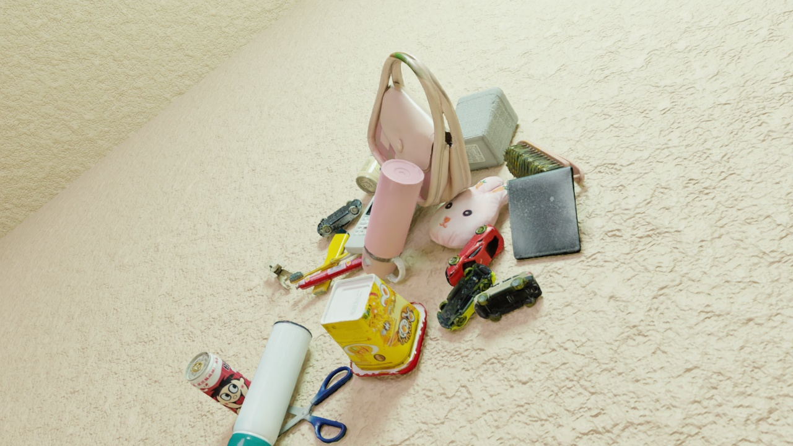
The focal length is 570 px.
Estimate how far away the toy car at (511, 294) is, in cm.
75.4
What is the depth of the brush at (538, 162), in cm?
87.8
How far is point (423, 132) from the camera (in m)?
0.83
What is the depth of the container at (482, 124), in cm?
100.2
